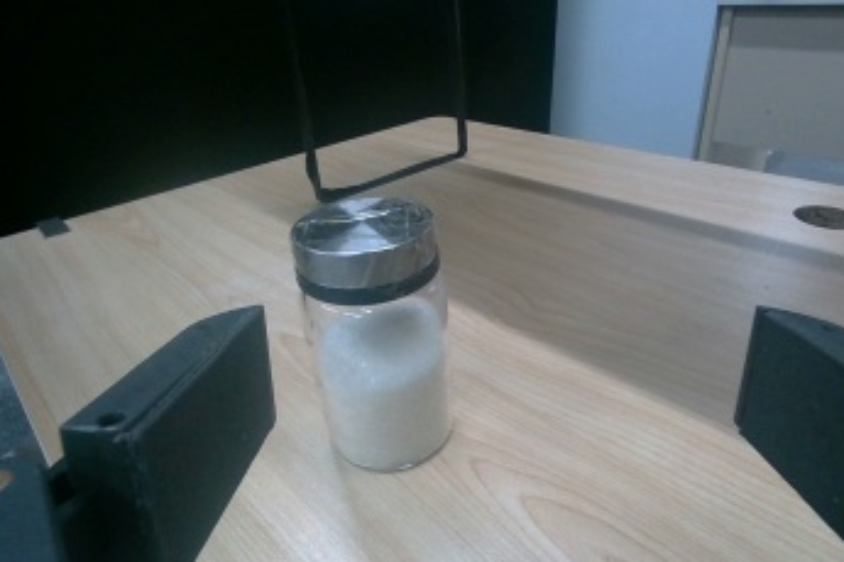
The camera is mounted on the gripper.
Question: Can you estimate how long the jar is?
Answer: It's 127 millimetres long.

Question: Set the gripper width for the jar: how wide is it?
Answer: My estimate is 59 millimetres.

